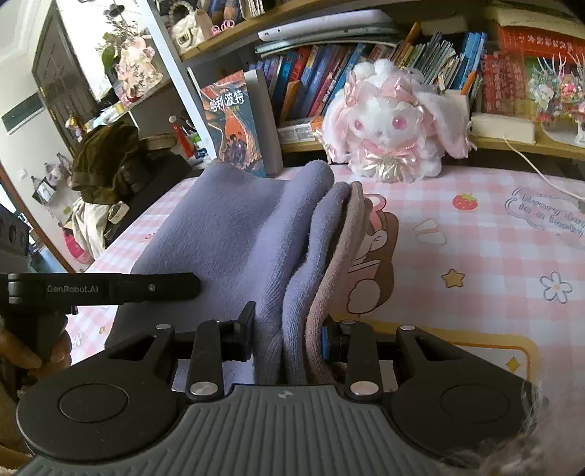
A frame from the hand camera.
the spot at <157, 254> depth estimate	18 centimeters
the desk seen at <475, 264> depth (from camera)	24 centimeters
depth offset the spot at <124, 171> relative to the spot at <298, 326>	59 centimeters
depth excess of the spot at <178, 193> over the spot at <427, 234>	41 centimeters
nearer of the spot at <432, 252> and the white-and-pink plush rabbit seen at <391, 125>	the spot at <432, 252>
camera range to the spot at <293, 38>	41 centimeters
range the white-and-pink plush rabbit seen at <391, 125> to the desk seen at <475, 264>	21 centimeters
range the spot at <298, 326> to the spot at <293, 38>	52 centimeters
